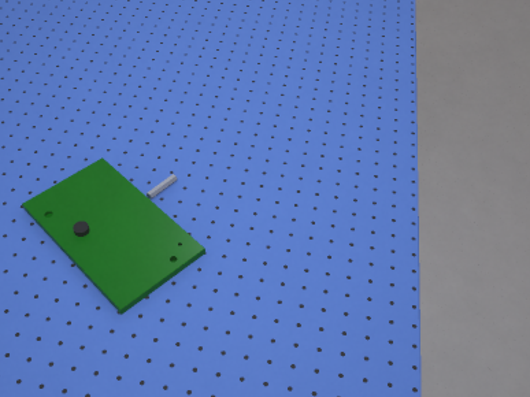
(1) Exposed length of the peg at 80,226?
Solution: around 0.7 centimetres
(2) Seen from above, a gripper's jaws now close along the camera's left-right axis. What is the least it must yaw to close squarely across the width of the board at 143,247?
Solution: around 49°
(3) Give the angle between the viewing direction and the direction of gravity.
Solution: around 42°
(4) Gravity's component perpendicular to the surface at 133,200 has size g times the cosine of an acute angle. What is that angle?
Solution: around 0°
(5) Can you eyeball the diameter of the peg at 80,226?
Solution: around 1.7 centimetres
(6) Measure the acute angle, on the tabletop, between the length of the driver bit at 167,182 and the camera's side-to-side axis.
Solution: around 50°
